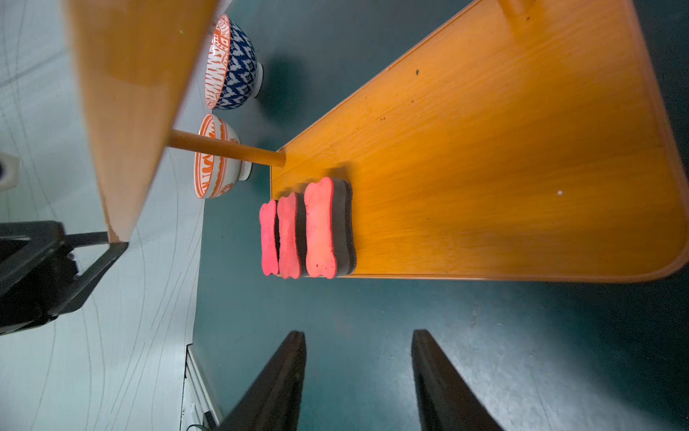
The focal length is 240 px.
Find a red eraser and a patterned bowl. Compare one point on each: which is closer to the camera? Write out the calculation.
Red eraser: at (269, 208), depth ~ 24.3 cm
Patterned bowl: at (233, 68), depth ~ 30.6 cm
Comparison: 24.3 < 30.6
Closer to the camera: red eraser
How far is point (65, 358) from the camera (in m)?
0.45
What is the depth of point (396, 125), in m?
0.17
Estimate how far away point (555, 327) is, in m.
0.10
